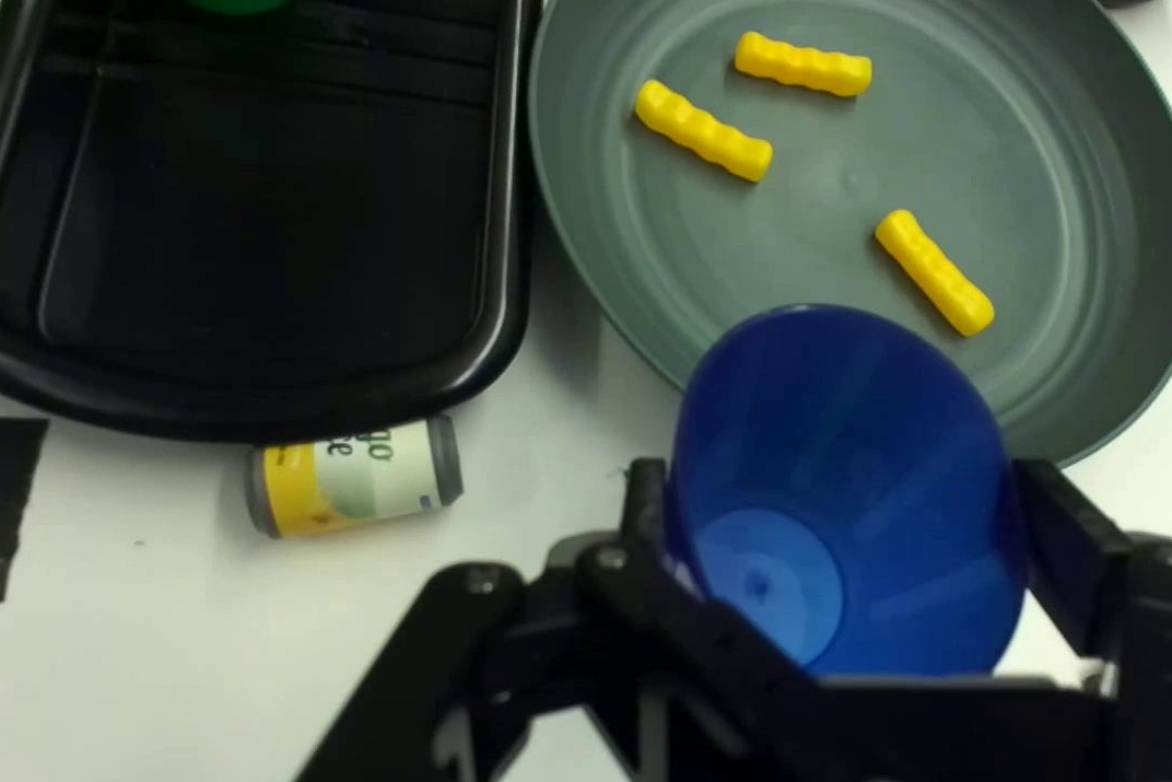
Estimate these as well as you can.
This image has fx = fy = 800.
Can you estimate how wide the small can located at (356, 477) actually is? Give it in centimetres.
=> 2.4 centimetres.
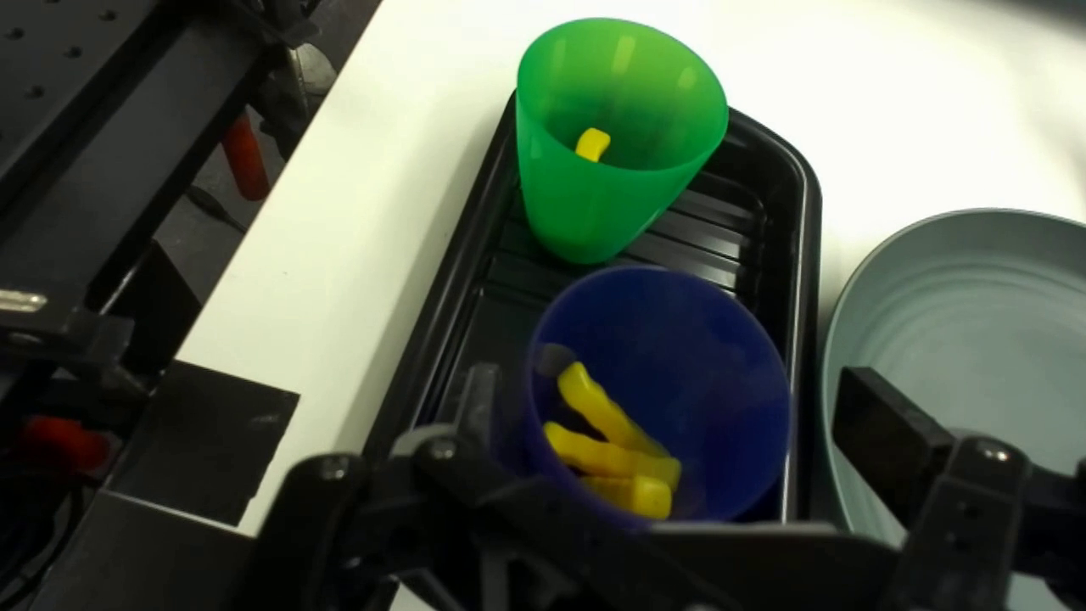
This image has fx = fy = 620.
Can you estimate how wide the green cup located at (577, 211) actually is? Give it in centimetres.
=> 7.4 centimetres.
